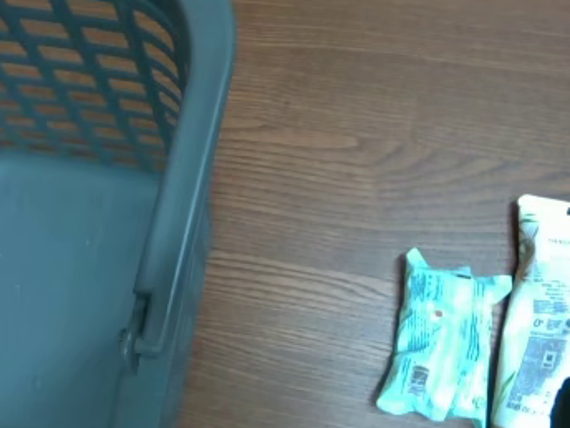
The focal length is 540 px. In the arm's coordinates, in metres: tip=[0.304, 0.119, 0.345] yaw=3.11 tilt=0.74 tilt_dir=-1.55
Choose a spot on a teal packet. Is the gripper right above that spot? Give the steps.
Teal packet: pixel (441, 364)
Spot straight below the gripper: (277, 380)
Gap right in the image ≈ 0.124 m
Gap up in the image ≈ 0.013 m
Image right, in the arm's axes = (cos(yaw), sin(yaw)) = (cos(3.11), sin(3.11)) = (-1.000, 0.032)
Image up, in the arm's axes = (-sin(yaw), cos(yaw)) = (-0.032, -1.000)
Move = gap right × image right + gap up × image up = 0.124 × (-1.000, 0.032) + 0.013 × (-0.032, -1.000) = (-0.124, -0.009) m
New position = tip + move = (0.304, 0.119) + (-0.124, -0.009) = (0.180, 0.110) m
Distance to move = √((-0.124)² + (-0.009)²) = 0.124 m
Lined up (within 0.02 m)? 0.124 ≥ 0.02, so no
